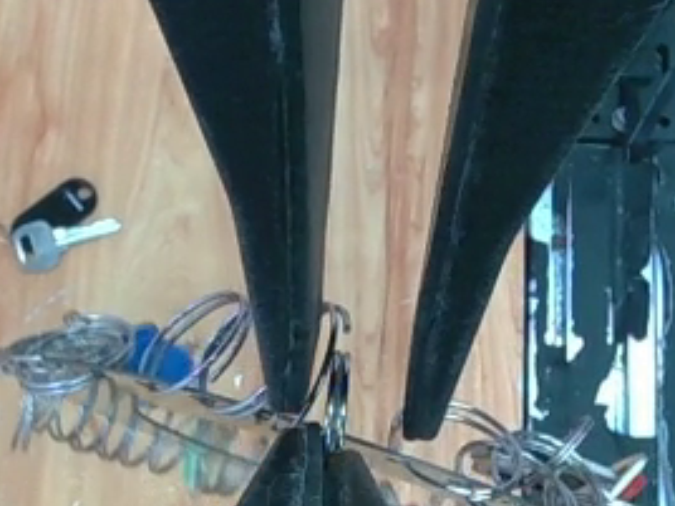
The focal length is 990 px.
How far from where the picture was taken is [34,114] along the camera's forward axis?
0.516 metres

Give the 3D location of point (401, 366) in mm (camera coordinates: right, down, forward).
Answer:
(31, 55, 476)

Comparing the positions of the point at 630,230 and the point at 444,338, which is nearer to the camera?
the point at 444,338

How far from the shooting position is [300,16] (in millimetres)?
99

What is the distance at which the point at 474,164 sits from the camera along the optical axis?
0.348 ft

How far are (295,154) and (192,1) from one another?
0.021 m

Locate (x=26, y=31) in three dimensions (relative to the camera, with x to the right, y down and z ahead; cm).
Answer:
(-16.5, -11.7, 53.1)

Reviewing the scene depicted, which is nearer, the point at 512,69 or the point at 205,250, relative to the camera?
the point at 512,69

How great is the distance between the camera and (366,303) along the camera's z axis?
1.590ft

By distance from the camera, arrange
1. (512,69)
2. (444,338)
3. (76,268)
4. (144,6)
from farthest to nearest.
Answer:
(144,6) → (76,268) → (444,338) → (512,69)

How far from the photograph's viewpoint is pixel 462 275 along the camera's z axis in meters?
0.117

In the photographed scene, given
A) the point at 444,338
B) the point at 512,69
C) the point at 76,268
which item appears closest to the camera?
the point at 512,69

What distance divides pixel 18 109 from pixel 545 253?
28.0 centimetres

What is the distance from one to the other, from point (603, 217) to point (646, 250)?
2.7cm

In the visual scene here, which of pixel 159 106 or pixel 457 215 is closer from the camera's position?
pixel 457 215

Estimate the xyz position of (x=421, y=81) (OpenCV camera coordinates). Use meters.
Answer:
(0.044, -0.088, 0.520)

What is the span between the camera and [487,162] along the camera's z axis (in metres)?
0.106

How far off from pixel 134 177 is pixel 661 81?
27.2cm

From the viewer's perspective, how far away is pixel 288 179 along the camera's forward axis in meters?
0.112

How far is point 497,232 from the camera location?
11.3 cm

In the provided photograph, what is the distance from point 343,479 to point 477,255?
0.032m

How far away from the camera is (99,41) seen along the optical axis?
1.733 ft
